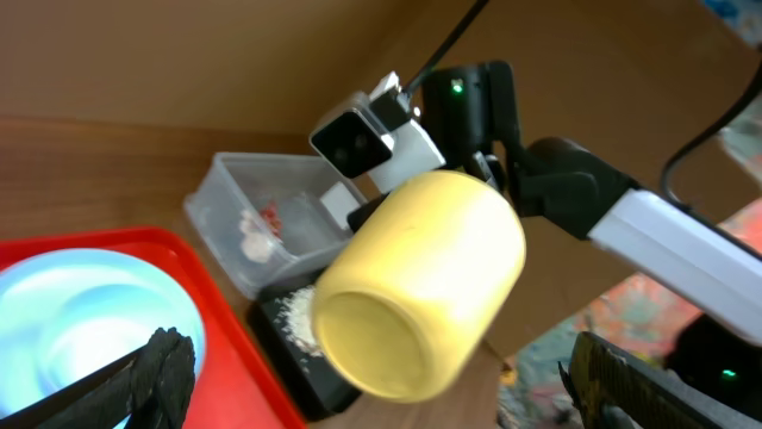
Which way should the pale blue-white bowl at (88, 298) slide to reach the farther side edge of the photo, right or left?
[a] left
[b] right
[b] right
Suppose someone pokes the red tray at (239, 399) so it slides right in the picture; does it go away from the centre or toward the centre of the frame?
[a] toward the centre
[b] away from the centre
[a] toward the centre
